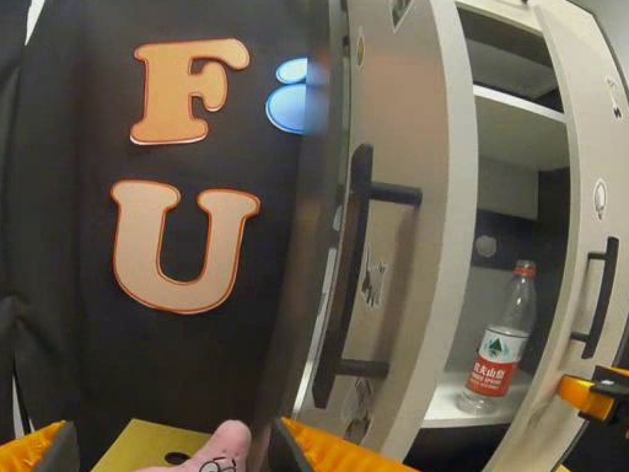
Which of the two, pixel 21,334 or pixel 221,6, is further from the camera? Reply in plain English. Pixel 221,6, I'd say.
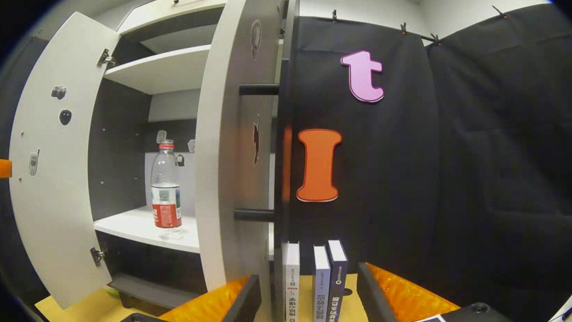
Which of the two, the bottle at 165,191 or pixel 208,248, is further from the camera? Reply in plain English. The bottle at 165,191, I'd say.
